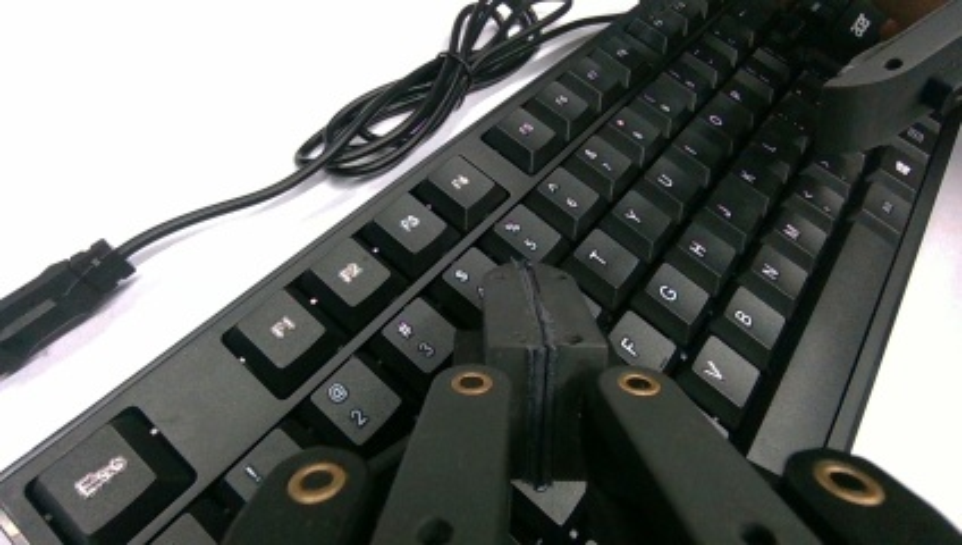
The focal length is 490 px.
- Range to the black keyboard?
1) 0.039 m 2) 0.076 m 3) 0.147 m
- 3)
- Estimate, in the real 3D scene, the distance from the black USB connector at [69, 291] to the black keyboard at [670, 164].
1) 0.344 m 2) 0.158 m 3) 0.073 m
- 2)
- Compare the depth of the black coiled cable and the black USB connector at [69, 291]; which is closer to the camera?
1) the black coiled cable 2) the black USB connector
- 2)
